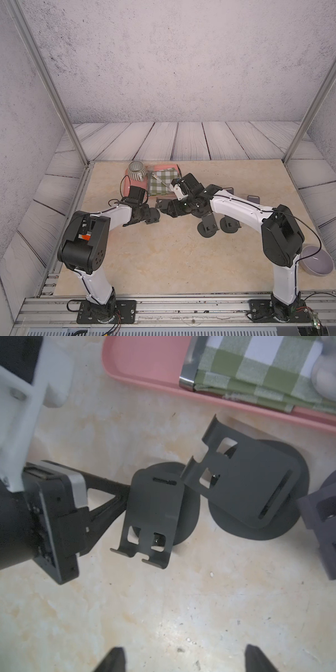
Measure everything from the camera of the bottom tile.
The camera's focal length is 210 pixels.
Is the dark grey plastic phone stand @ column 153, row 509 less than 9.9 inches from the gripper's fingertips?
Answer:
Yes
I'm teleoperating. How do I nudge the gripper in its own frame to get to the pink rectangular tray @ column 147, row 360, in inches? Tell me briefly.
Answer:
The fingertips need to go 1.8 inches left, 5.6 inches up and 9.1 inches forward.
